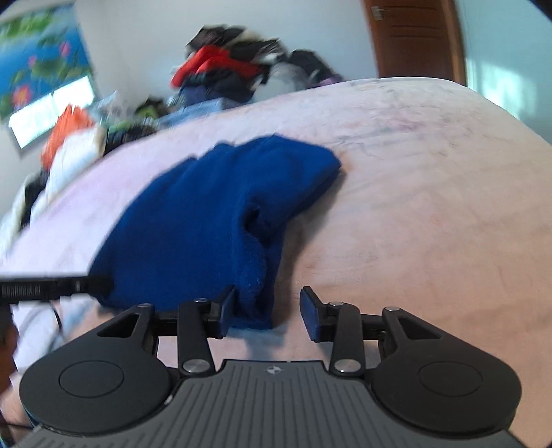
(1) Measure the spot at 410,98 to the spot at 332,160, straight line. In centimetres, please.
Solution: 32.9 cm
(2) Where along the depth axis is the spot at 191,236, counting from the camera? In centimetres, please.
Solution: 20.9 cm
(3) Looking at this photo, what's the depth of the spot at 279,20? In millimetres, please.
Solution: 1711 mm
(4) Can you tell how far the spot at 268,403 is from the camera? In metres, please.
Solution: 0.045 m
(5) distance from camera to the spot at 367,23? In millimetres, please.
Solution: 1554 mm
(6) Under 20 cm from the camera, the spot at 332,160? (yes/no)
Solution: no
